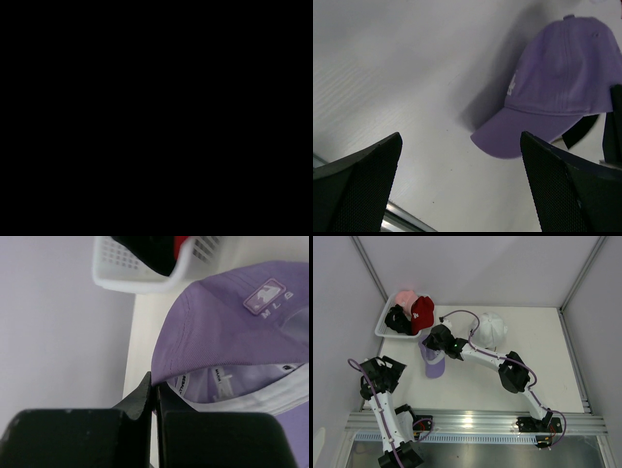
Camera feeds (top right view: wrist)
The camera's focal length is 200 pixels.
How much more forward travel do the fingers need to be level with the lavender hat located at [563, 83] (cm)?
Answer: 9.5
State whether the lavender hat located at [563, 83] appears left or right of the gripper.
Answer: right
